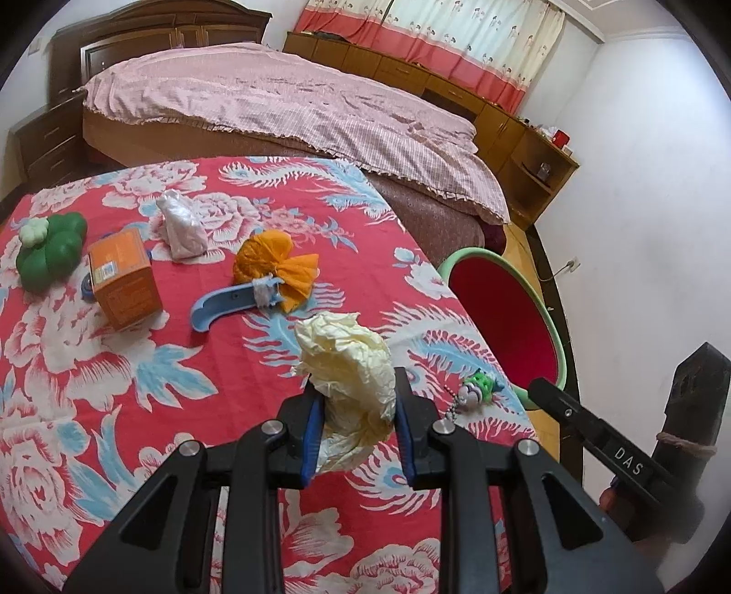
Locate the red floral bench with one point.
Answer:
(137,411)

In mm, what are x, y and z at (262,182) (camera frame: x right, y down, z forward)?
(-120, -144, 302)

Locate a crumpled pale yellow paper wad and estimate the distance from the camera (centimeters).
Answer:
[352, 379], 9.4 centimeters

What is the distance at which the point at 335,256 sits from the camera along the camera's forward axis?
0.864 ft

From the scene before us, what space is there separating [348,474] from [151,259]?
0.23m

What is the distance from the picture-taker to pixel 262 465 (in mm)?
60

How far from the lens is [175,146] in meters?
0.65

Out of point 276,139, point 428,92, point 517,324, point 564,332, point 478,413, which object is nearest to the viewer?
point 478,413

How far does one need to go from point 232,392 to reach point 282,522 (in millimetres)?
86

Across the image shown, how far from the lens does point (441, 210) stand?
648 millimetres

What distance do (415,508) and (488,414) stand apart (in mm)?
104

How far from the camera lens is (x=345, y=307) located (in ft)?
0.75

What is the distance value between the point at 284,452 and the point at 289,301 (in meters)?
0.15

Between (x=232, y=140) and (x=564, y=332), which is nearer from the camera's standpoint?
(x=232, y=140)

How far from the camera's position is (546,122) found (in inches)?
79.95

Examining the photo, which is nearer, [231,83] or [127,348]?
[127,348]

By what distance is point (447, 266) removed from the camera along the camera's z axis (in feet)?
1.12

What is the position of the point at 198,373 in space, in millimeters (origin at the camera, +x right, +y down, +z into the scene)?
(-106, 46, 155)

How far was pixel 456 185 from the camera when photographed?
0.63m
